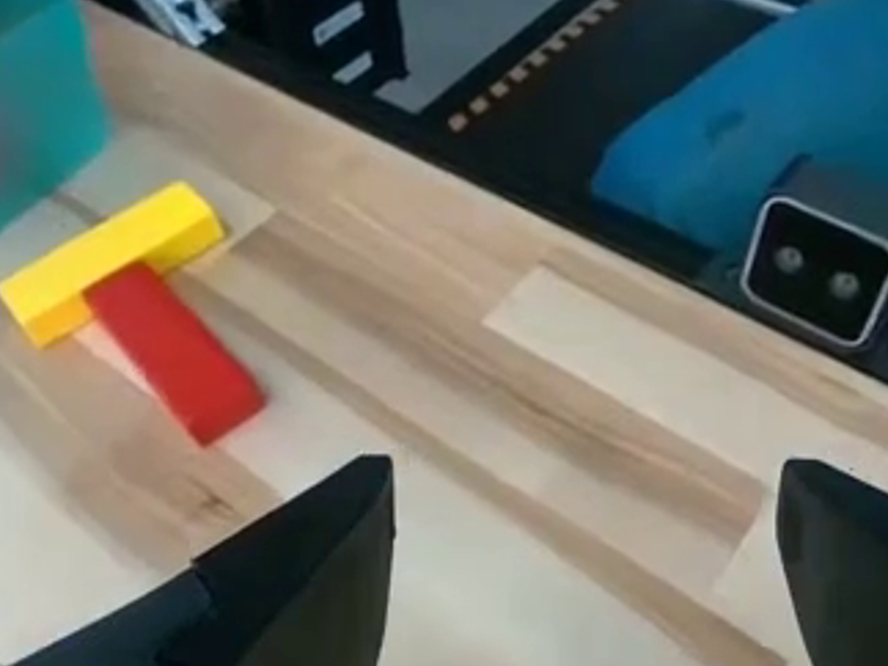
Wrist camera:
Sliding the camera sideways to get the red block near [196, 372] out of the shot quickest, which way should it move, left or right?
(A) right (B) left
(A)
Should a centred tool travel towards or away from the left side of the frame to grab the red block near [196, 372]?
(A) towards (B) away from
(A)
